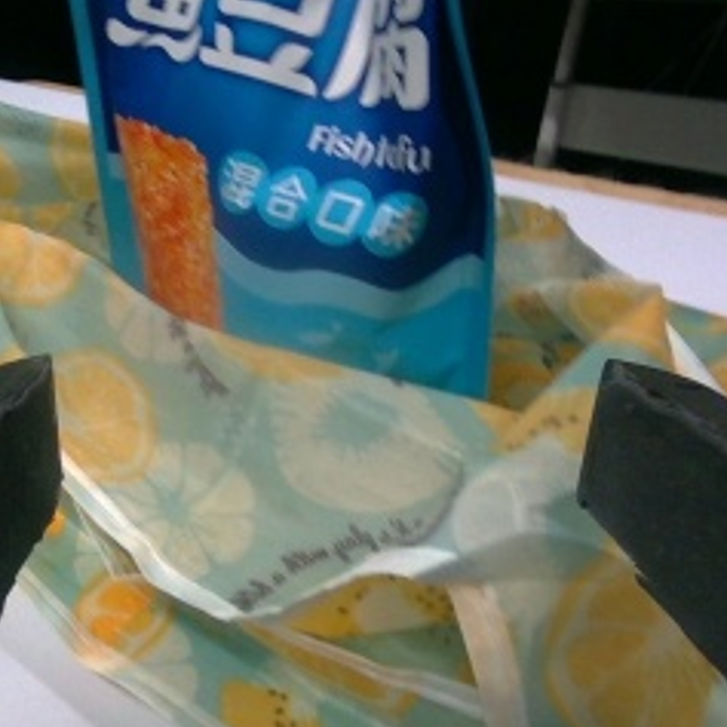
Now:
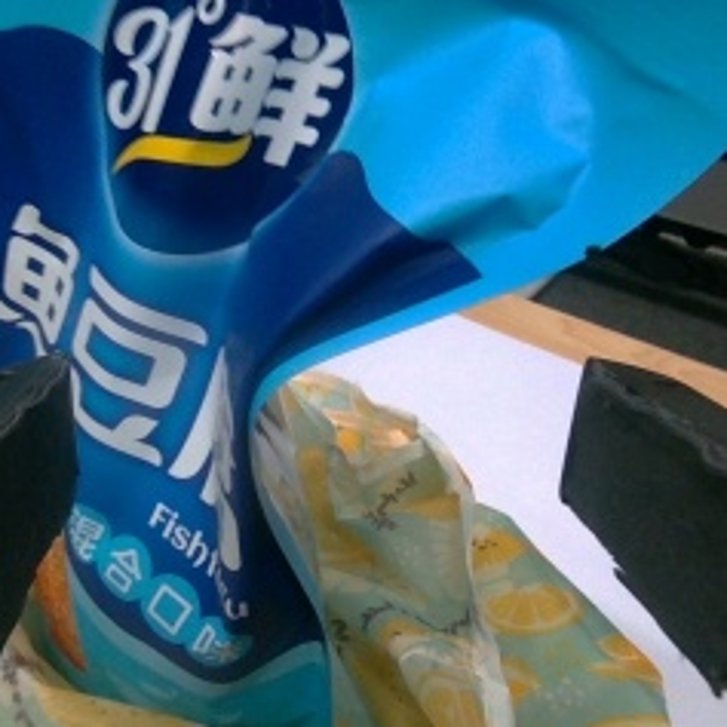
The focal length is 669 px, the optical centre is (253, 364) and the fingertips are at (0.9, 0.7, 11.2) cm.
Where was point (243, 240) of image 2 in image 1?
out of view
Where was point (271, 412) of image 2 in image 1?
out of view
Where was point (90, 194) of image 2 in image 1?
out of view
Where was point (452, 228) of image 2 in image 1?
out of view
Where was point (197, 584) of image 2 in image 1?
[367, 179]
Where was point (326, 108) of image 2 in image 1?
out of view
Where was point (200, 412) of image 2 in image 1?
[353, 29]
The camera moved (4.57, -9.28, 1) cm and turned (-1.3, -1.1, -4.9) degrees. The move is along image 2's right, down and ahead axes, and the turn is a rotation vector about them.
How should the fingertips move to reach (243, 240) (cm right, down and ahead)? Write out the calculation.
Same point in image 1: out of view, so can't triangulate
Depth ≈ 13.3 cm
Right of the camera = (x − centre x) × depth ÷ focal length = (243 − 253) × 13.3 ÷ 669 = -0.2 cm
Down from the camera = (y − centre y) × depth ÷ focal length = (240 − 364) × 13.3 ÷ 669 = -2.5 cm
From the fingertips = (right, down, depth) − fingertips = (-0.2, -2.5, 13.3) − (0.9, 0.7, 11.2) = (-1.1, -3.2, 2.1) cm
Is that point where the fingertips would close? no
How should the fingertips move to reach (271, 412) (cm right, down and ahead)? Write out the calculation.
Same point in image 1: out of view, so can't triangulate
Depth ≈ 13.2 cm
Right of the camera = (x − centre x) × depth ÷ focal length = (271 − 253) × 13.2 ÷ 669 = 0.4 cm
Down from the camera = (y − centre y) × depth ÷ focal length = (412 − 364) × 13.2 ÷ 669 = 0.9 cm
From the fingertips = (right, down, depth) − fingertips = (0.4, 0.9, 13.2) − (0.9, 0.7, 11.2) = (-0.5, 0.2, 2.0) cm
Is that point where the fingertips would close? no
